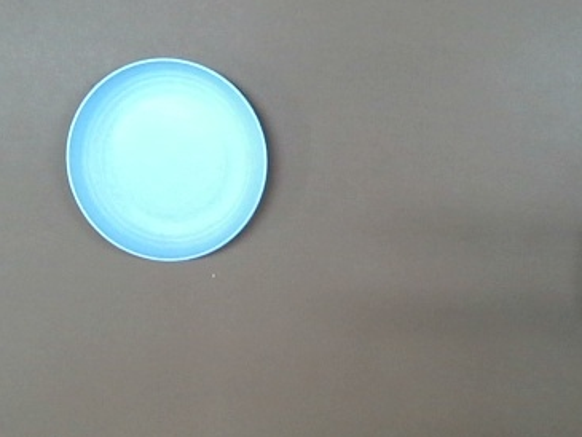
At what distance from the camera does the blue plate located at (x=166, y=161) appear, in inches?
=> 24.9 inches
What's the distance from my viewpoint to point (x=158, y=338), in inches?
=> 26.0 inches
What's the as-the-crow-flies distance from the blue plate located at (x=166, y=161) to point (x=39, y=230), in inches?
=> 6.1 inches
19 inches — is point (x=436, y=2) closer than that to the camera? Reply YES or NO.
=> NO
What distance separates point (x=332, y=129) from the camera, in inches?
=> 24.9 inches
